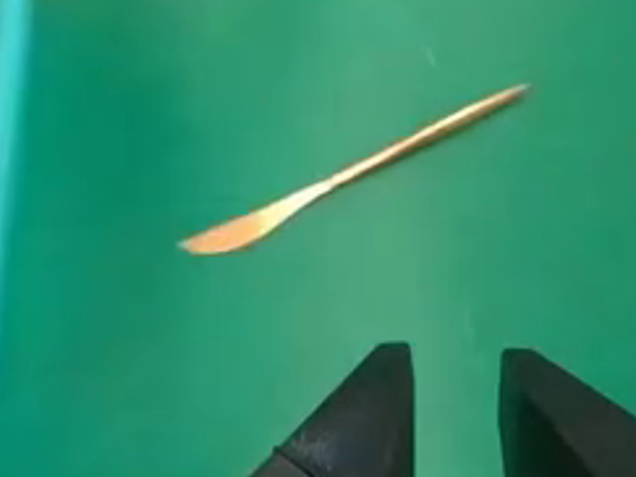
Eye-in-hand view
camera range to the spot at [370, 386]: 9.3 cm
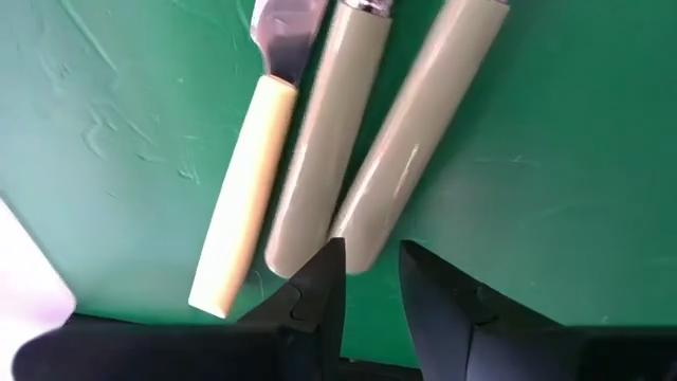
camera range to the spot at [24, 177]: 14.5 cm
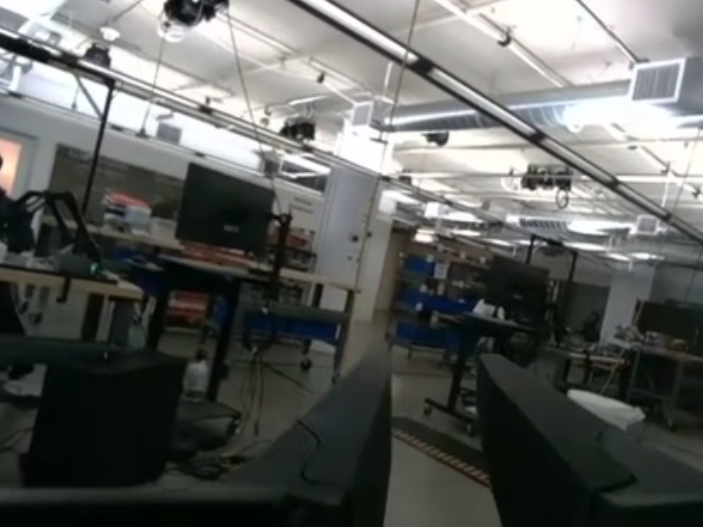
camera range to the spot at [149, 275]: 353.2 cm
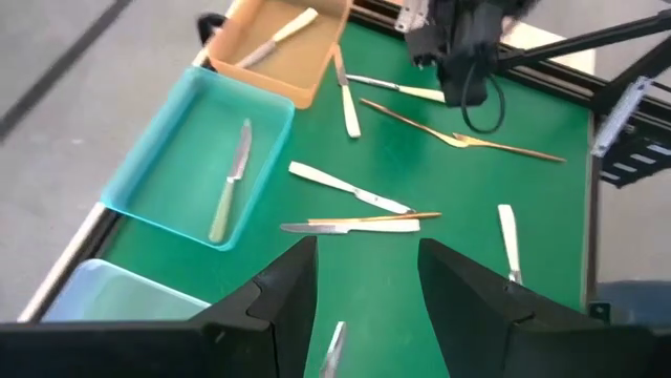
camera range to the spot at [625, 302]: 50.3 cm
